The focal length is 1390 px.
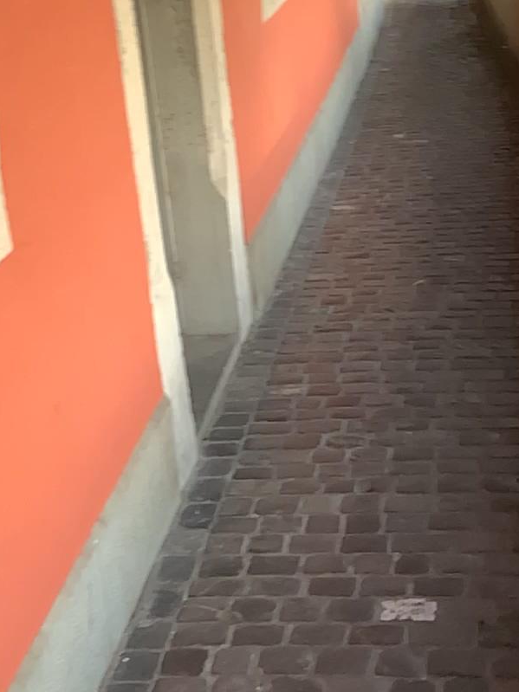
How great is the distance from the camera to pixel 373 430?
11.6 ft

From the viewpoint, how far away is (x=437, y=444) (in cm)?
342

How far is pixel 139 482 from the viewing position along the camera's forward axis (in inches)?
116

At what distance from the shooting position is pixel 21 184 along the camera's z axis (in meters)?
2.34

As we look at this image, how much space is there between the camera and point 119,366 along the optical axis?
9.47 feet

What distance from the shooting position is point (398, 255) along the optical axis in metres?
4.93

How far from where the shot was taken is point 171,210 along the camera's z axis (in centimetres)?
363

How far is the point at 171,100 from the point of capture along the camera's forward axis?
12.0ft
